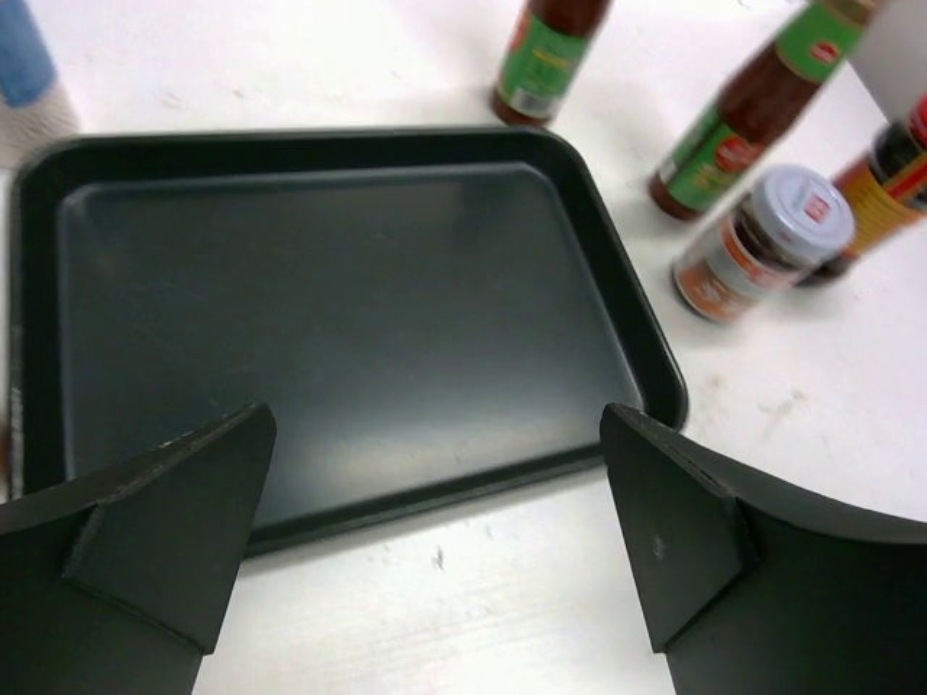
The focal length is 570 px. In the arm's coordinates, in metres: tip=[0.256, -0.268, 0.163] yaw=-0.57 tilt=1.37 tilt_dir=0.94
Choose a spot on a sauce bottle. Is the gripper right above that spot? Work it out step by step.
Sauce bottle: at (555, 29)
Going straight down, the gripper lands at: (363, 518)
Offset right in the picture ~ 0.091 m
Offset up in the picture ~ 0.298 m
Picture right, in the arm's axes = (cos(yaw), sin(yaw)) = (cos(-0.57), sin(-0.57)) = (0.842, -0.540)
Picture up, in the arm's axes = (-sin(yaw), cos(yaw)) = (0.540, 0.842)
Move = offset right * picture right + offset up * picture up = 0.091 * (0.842, -0.540) + 0.298 * (0.540, 0.842) = (0.238, 0.202) m
Goal = tip + move = (0.256, -0.268) + (0.238, 0.202) = (0.494, -0.066) m
Length of the move = sqrt(0.238**2 + 0.202**2) = 0.312 m
Lined up (within 0.02 m)? 0.312 >= 0.02, so no
